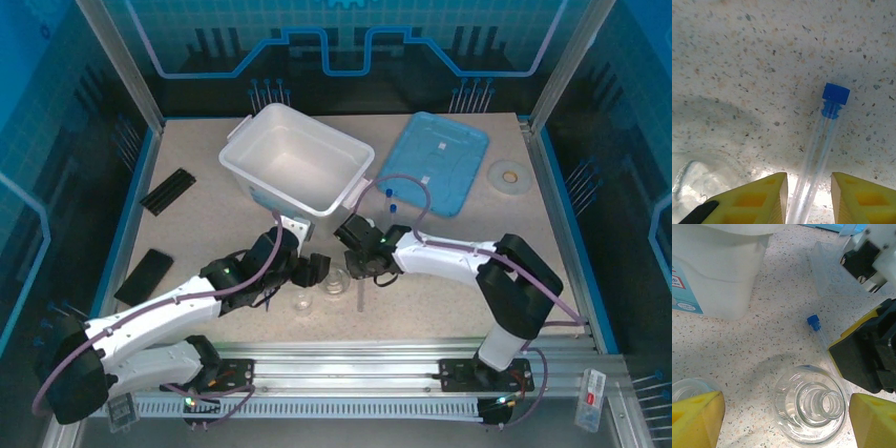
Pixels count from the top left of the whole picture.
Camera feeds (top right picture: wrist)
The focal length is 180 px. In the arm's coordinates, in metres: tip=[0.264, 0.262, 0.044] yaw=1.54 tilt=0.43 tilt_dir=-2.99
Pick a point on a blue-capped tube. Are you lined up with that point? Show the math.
Blue-capped tube: at (819, 140)
Where the gripper would land: (812, 162)
Gap right in the picture ≈ 0.005 m
Gap up in the picture ≈ 0.016 m
Picture right, in the arm's axes = (cos(yaw), sin(yaw)) = (cos(1.54), sin(1.54)) = (0.031, 1.000)
Picture up, in the arm's axes = (-sin(yaw), cos(yaw)) = (-1.000, 0.031)
Move = gap right * picture right + gap up * picture up = 0.005 * (0.031, 1.000) + 0.016 * (-1.000, 0.031) = (-0.016, 0.005) m
New position = tip + move = (0.264, 0.262) + (-0.016, 0.005) = (0.248, 0.267) m
Distance to move = sqrt((-0.016)^2 + 0.005^2) = 0.017 m
Lined up (within 0.02 m)? 0.017 < 0.02, so yes
